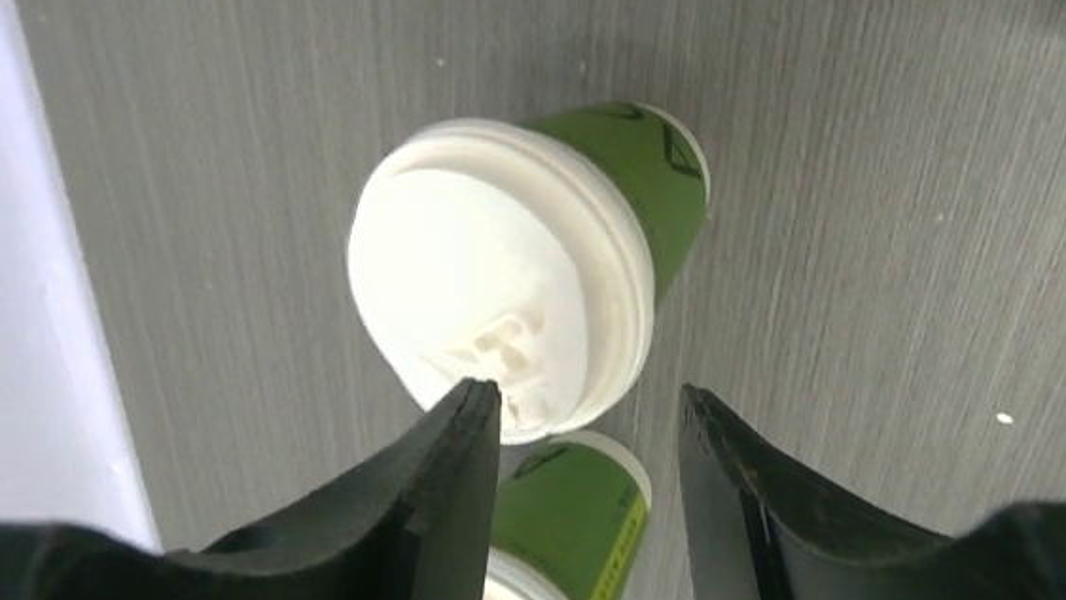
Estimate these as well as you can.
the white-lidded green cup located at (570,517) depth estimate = 30 centimeters
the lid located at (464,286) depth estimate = 19 centimeters
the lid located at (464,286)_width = 8 centimeters
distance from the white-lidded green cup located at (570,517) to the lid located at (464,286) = 14 centimeters
